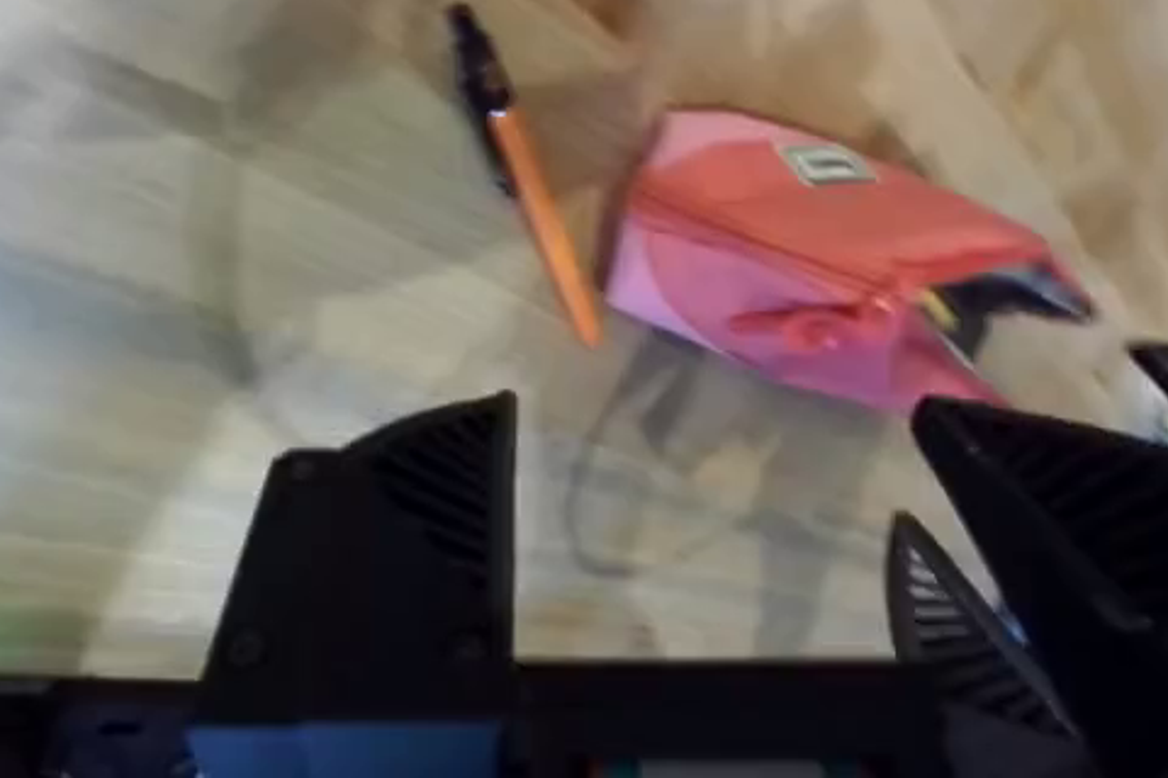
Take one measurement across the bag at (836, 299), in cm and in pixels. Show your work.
Actual size ≈ 9.6 cm
Edge pixels: (798, 388), (895, 167)
Size in pixels = √((895 − 798)² + (388 − 167)²) = 241 px
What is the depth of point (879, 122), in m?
0.381
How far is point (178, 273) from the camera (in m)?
0.255
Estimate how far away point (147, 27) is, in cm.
21.8
